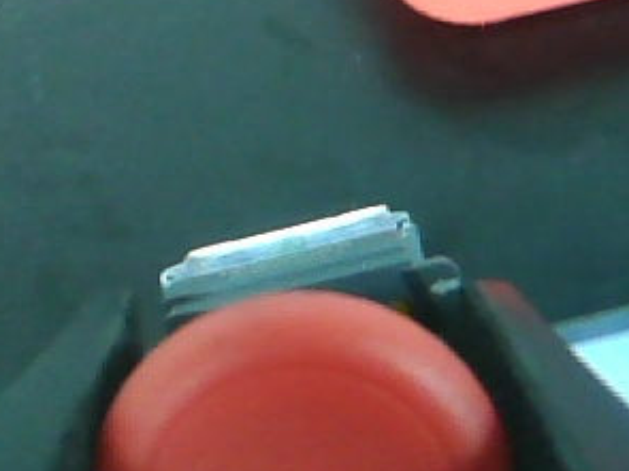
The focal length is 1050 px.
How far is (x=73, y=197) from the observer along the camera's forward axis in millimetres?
413

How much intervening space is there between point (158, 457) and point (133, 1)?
389mm

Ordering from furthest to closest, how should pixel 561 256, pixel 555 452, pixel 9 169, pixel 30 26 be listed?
1. pixel 30 26
2. pixel 9 169
3. pixel 561 256
4. pixel 555 452

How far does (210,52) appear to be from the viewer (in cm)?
44.1

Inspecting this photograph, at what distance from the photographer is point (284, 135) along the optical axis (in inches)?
16.56

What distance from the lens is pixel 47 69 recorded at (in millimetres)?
441

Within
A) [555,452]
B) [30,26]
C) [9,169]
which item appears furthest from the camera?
[30,26]

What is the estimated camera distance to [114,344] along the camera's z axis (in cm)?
10.4

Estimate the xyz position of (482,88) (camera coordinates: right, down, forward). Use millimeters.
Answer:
(69, -60, 426)

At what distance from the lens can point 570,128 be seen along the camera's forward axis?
0.417m

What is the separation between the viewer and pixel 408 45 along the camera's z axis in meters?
0.437

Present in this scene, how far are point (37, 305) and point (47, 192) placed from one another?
0.154 feet

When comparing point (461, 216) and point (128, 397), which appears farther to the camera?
point (461, 216)

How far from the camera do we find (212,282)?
12.3 centimetres

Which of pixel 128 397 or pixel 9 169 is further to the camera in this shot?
pixel 9 169

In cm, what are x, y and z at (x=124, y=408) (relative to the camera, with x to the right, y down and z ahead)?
(-1.7, 1.5, 9.8)

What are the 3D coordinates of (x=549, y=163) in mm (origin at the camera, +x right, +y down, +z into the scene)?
(91, -28, 410)

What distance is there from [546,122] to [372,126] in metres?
0.069

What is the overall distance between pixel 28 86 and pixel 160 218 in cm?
8.8

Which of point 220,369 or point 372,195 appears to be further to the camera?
point 372,195

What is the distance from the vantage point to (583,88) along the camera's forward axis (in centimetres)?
42.4

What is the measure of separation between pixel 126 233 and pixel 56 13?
0.381 ft
